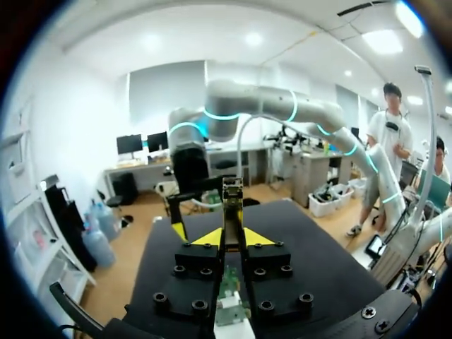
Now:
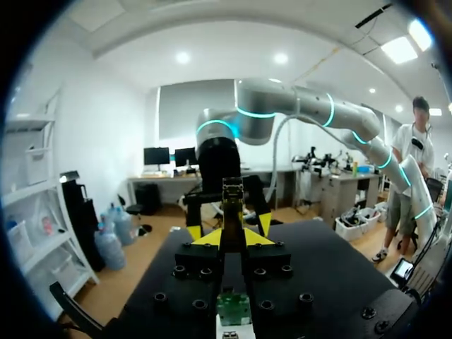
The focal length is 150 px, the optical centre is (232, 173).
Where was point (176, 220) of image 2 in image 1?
[155, 207]
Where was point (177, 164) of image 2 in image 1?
[150, 150]
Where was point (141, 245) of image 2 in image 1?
[126, 237]
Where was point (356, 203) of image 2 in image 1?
[328, 179]
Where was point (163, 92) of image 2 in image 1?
[133, 78]
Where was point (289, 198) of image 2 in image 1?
[262, 174]
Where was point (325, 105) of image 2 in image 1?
[288, 104]
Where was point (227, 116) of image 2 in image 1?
[196, 117]
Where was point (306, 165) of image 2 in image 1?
[278, 143]
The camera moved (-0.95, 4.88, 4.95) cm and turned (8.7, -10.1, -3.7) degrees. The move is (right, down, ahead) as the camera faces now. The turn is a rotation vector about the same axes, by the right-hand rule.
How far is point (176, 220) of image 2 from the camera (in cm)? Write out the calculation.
Match in image 1: (155, 207)
Lens distortion: too large to triangulate
Estimated depth ~ 226.4 cm
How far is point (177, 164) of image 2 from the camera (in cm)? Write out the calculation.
Match in image 1: (150, 150)
Lens distortion: too large to triangulate
Estimated depth ~ 252.0 cm
